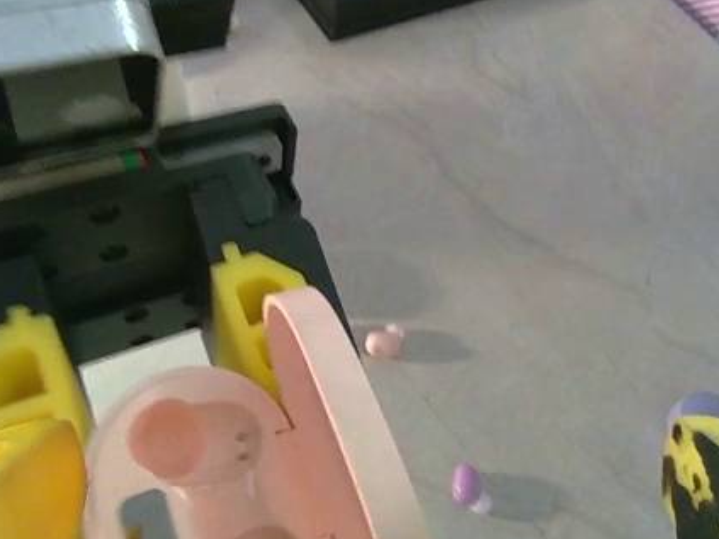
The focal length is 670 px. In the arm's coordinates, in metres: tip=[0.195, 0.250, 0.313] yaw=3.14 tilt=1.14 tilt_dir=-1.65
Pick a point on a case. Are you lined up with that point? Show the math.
Case: at (255, 493)
Spot straight below the gripper: (368, 464)
Gap right in the image ≈ -0.017 m
Gap up in the image ≈ 0.004 m
Image right, in the arm's axes = (cos(yaw), sin(yaw)) = (cos(3.14), sin(3.14)) = (-1.000, 0.002)
Image up, in the arm's axes = (-sin(yaw), cos(yaw)) = (-0.002, -1.000)
Move = gap right * image right + gap up * image up = -0.017 * (-1.000, 0.002) + 0.004 * (-0.002, -1.000) = (0.017, -0.004) m
New position = tip + move = (0.195, 0.250) + (0.017, -0.004) = (0.212, 0.246) m
Length of the move = sqrt(0.017^2 + (-0.004)^2) = 0.017 m
Lined up (within 0.02 m)? 0.017 < 0.02, so yes
